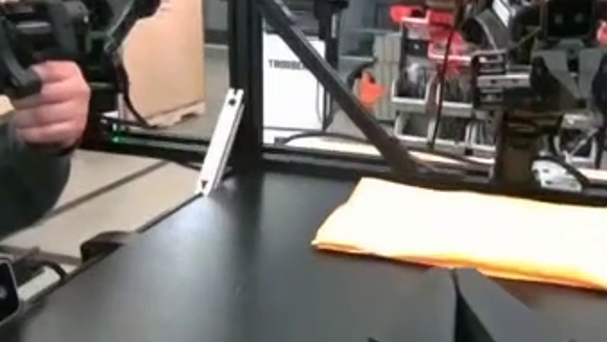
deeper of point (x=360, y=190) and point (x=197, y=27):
point (x=197, y=27)
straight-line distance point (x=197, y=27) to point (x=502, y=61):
148.3 inches
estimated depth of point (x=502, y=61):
21.6 inches
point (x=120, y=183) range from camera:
122.4 inches
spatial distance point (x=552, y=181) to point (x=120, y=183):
106.6 inches
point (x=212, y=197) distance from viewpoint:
26.9 inches
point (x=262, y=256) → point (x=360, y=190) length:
7.1 inches
